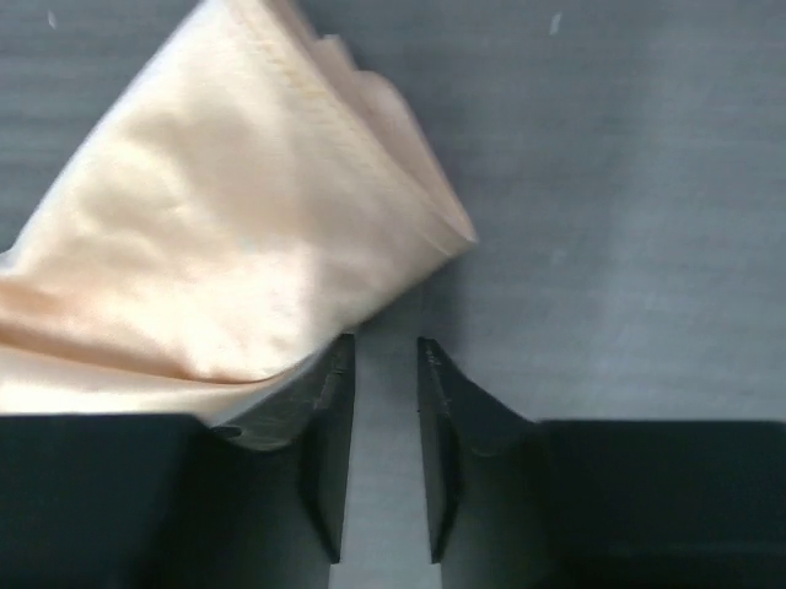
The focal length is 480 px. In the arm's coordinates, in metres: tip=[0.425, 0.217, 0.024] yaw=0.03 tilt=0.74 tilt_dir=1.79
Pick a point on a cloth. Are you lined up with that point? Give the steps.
Cloth: at (258, 196)
Spot straight below the gripper: (389, 346)
Gap right in the image ≈ -0.034 m
Gap up in the image ≈ 0.046 m
Image right, in the arm's axes = (cos(yaw), sin(yaw)) = (cos(0.03), sin(0.03)) = (1.000, 0.030)
Image up, in the arm's axes = (-sin(yaw), cos(yaw)) = (-0.030, 1.000)
Move = gap right × image right + gap up × image up = -0.034 × (1.000, 0.030) + 0.046 × (-0.030, 1.000) = (-0.035, 0.045) m
New position = tip + move = (0.425, 0.217) + (-0.035, 0.045) = (0.390, 0.262) m
Length of the move = √((-0.035)² + 0.045²) = 0.057 m
Lined up (within 0.02 m)? 0.057 ≥ 0.02, so no
